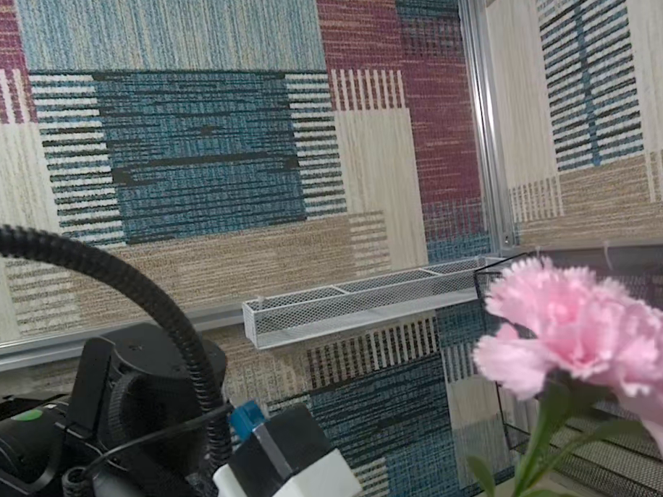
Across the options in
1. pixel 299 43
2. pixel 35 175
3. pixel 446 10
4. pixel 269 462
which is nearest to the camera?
pixel 269 462

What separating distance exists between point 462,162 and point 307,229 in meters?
0.325

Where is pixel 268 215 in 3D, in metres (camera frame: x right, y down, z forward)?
(-0.091, -0.045, 0.787)

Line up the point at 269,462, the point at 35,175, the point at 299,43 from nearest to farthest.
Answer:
the point at 269,462, the point at 35,175, the point at 299,43

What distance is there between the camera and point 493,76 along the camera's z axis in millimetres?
888

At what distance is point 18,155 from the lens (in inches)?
27.52

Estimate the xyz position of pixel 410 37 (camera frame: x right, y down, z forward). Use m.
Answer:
(0.145, -0.341, 0.877)

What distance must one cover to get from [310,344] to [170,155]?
333 mm

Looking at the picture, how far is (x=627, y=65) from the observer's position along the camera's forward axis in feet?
2.077

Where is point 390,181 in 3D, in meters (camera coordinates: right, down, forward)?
(0.109, -0.106, 0.856)

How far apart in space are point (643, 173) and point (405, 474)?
60.1cm

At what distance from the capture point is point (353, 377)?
2.686 ft

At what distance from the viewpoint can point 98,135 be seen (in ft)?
2.381

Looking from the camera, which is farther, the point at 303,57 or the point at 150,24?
the point at 303,57

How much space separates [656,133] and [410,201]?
1.295ft

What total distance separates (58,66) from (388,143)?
474 mm

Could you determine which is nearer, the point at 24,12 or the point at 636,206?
the point at 636,206

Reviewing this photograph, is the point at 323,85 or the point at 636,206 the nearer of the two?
the point at 636,206

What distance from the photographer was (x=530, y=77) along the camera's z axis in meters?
0.801

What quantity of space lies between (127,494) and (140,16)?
64.0 cm

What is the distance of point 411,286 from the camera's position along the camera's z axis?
0.809 meters

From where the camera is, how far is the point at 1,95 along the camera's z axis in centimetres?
69.7

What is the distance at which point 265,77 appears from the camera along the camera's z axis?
2.606ft
